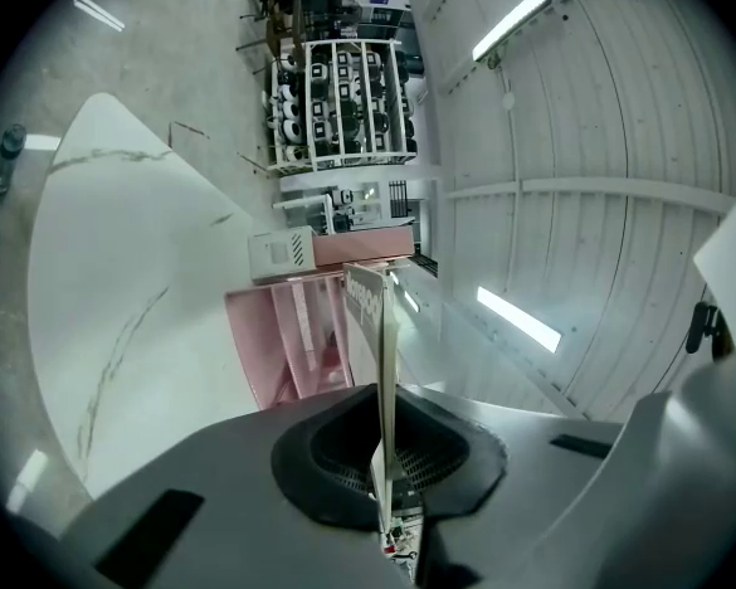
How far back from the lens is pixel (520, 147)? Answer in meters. 1.41
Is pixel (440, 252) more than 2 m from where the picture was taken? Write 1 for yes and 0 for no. 1
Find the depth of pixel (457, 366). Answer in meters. 3.65
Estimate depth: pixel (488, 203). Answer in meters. 2.21
